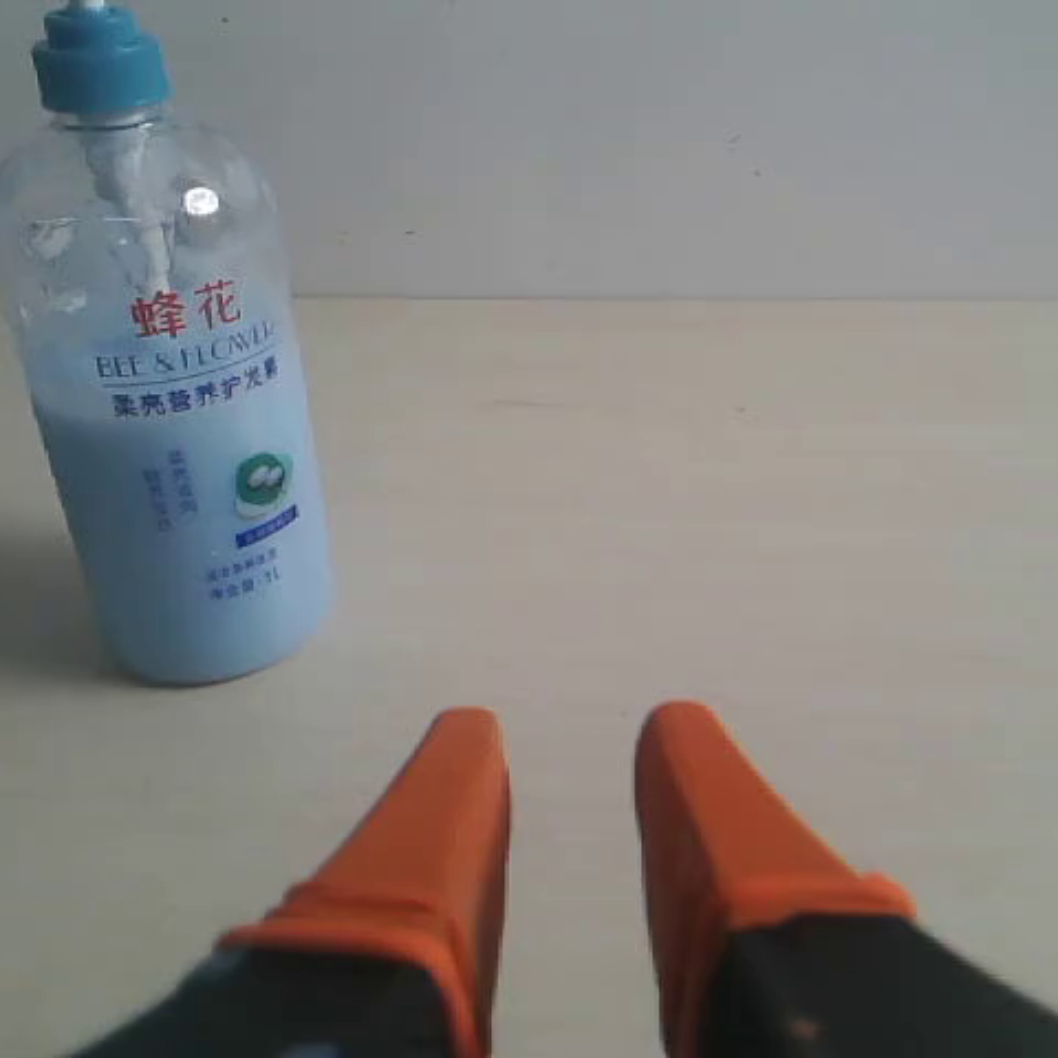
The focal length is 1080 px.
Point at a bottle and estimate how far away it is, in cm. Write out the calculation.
Location: (179, 422)
Edge pixels: (25, 374), (290, 300)
Span in the image = √((290 - 25)² + (374 - 300)²) = 275 px
Physical span ≈ 8.3 cm
Distance = focal length × physical span / span in the image = 1080 × 8.3 / 275 = 32.6 cm
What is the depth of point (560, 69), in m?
0.62
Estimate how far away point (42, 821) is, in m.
0.34
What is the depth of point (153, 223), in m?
0.31
